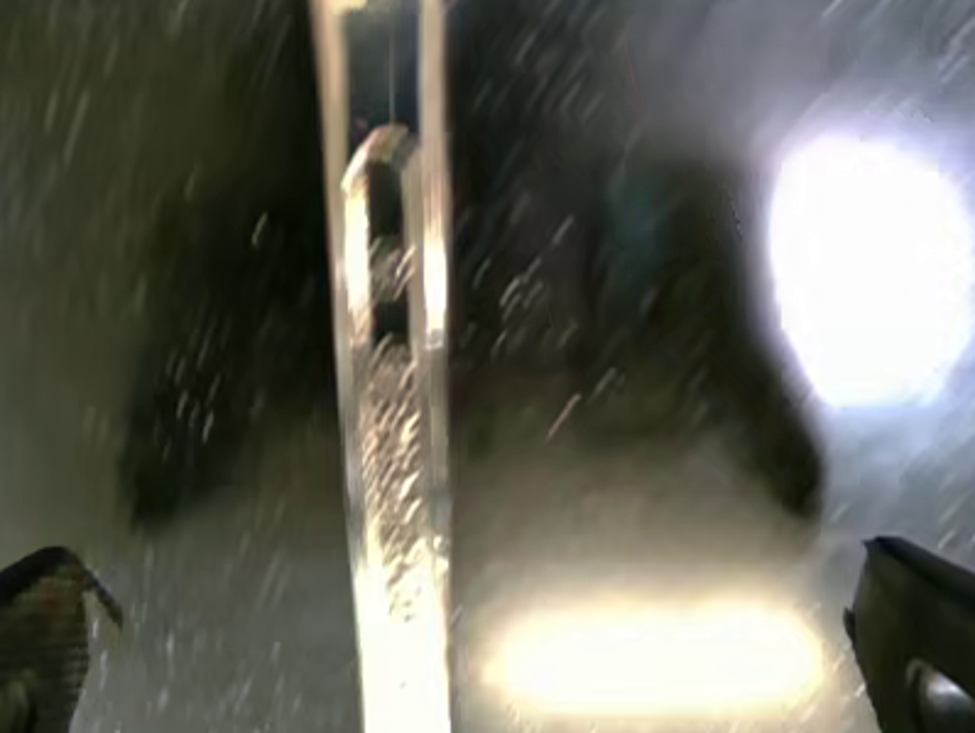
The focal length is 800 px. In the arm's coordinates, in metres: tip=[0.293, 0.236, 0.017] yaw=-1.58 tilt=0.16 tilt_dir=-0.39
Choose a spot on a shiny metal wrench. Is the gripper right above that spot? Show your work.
Shiny metal wrench: at (376, 351)
Where the gripper would land: (453, 544)
Offset right in the picture ≈ -0.009 m
Offset up in the picture ≈ 0.028 m
Picture right, in the arm's axes = (cos(yaw), sin(yaw)) = (cos(-1.58), sin(-1.58)) = (-0.009, -1.000)
Picture up, in the arm's axes = (-sin(yaw), cos(yaw)) = (1.000, -0.009)
Move = offset right × picture right + offset up × picture up = -0.009 × (-0.009, -1.000) + 0.028 × (1.000, -0.009) = (0.028, 0.009) m
New position = tip + move = (0.293, 0.236) + (0.028, 0.009) = (0.321, 0.245) m
Length of the move = √(0.028² + 0.009²) = 0.029 m
Lined up (within 0.02 m)? 0.029 ≥ 0.02, so no
